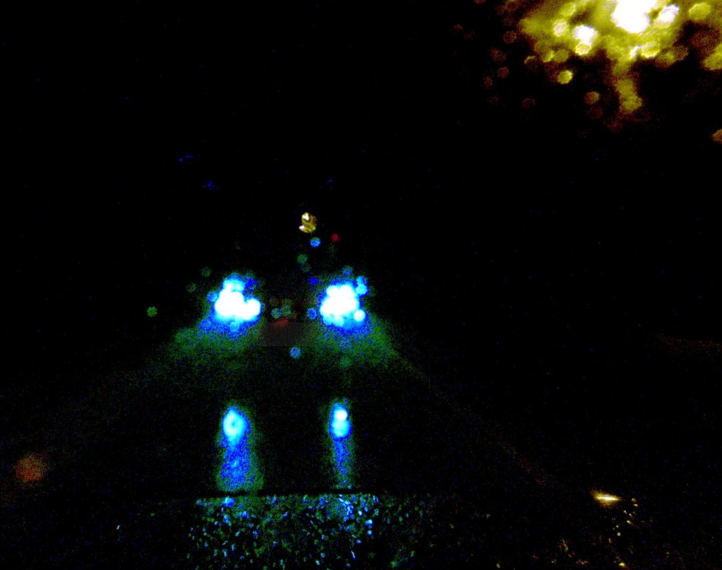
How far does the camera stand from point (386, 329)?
1005 cm

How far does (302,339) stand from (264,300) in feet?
2.69

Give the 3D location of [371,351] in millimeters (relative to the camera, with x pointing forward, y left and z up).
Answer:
(7823, -154, -1062)

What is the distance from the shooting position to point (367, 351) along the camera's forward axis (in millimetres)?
7794

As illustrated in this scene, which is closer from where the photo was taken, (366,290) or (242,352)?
(242,352)

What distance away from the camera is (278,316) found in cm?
595

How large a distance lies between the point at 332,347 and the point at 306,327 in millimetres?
456

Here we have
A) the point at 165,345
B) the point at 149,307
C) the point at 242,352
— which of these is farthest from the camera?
the point at 149,307

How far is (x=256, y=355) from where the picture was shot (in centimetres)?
591

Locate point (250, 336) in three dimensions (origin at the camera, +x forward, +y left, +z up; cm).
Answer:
(584, 138, -65)

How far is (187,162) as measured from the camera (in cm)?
3926

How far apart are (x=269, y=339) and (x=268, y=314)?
0.33 metres

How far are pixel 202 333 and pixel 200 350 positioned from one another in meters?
1.64

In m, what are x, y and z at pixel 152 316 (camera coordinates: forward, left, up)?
(11.38, 5.25, -0.83)

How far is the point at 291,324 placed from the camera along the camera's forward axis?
6.13 meters

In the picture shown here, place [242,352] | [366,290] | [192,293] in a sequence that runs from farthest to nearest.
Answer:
[366,290] → [192,293] → [242,352]

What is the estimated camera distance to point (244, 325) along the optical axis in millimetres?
5938

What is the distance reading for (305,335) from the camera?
6.00 meters

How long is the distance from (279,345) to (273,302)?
606 millimetres

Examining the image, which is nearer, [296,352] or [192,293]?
[296,352]

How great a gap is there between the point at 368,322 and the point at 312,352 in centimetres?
507

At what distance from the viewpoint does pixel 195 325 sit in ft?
33.9
